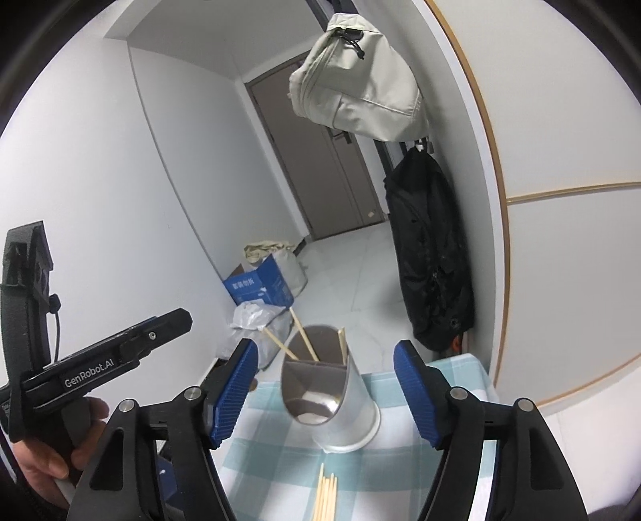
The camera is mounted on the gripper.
Please compare the spot at pixel column 344, row 449 and the spot at pixel column 216, row 224 and say which is nearer to the camera. Answer: The closer one is the spot at pixel column 344, row 449.
Between the spot at pixel column 362, row 303 and the spot at pixel column 329, row 415, what's closest to the camera? Answer: The spot at pixel column 329, row 415.
The spot at pixel column 187, row 190 is less than 9 ft from camera, true? Answer: Yes.
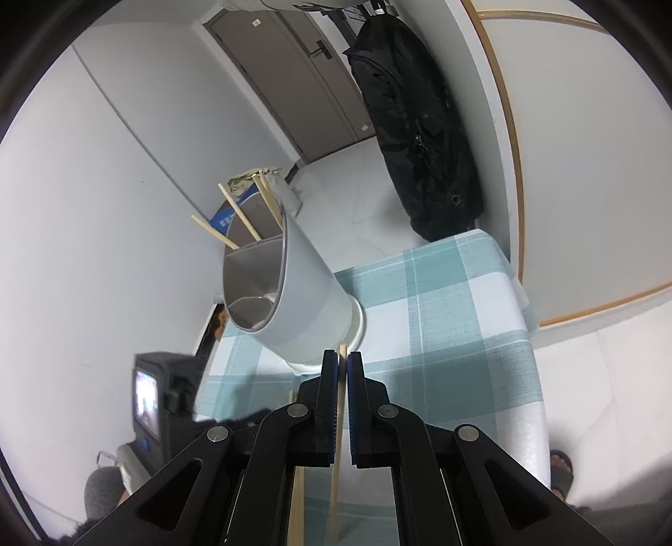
Please compare the spot at pixel column 476, row 292 and the spot at pixel column 145, row 220 and say which is nearer to the camera. Answer: The closer one is the spot at pixel column 476, row 292.
Between the spot at pixel column 408, row 72 and the spot at pixel column 309, row 415, what's closest to the camera? Answer: The spot at pixel column 309, row 415.
The spot at pixel column 227, row 110 is less than 3 ft from camera, true? Answer: No.
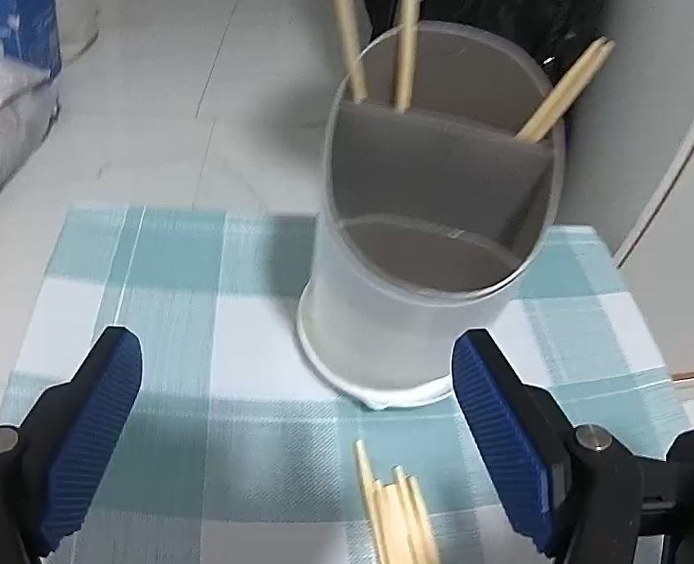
Please compare the spot at pixel column 534, row 128 and the spot at pixel column 267, row 237 and say which is nearer to the camera. Answer: The closer one is the spot at pixel column 534, row 128.
Between the spot at pixel column 282, row 29 and the spot at pixel column 170, row 312, what's closest to the camera? Answer: The spot at pixel column 170, row 312.
The spot at pixel column 19, row 398 is less than 0.33 ft from camera, true? Answer: No.
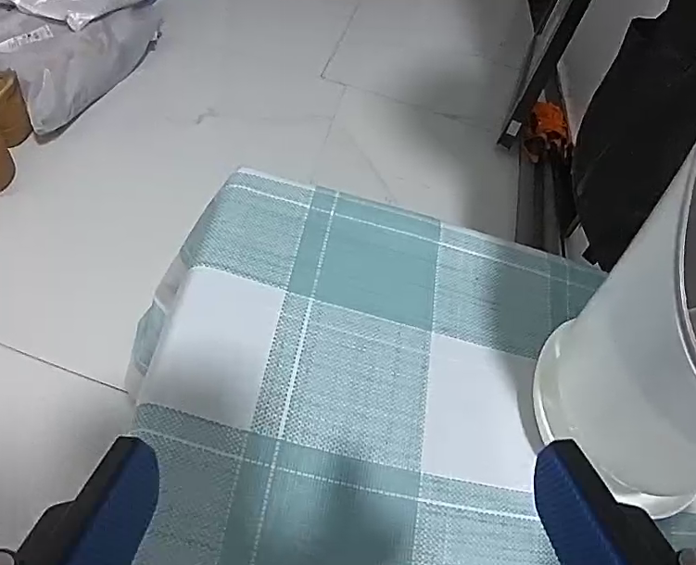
Please compare the spot at pixel column 167, row 363 and the spot at pixel column 538, row 7 and say which is nearer to the camera. Answer: The closer one is the spot at pixel column 167, row 363.
Between the spot at pixel column 220, row 525 and the spot at pixel column 593, row 144, what's closest to the camera? Answer: The spot at pixel column 220, row 525.
The spot at pixel column 273, row 466 is less than 1 ft from camera, true? Answer: Yes.
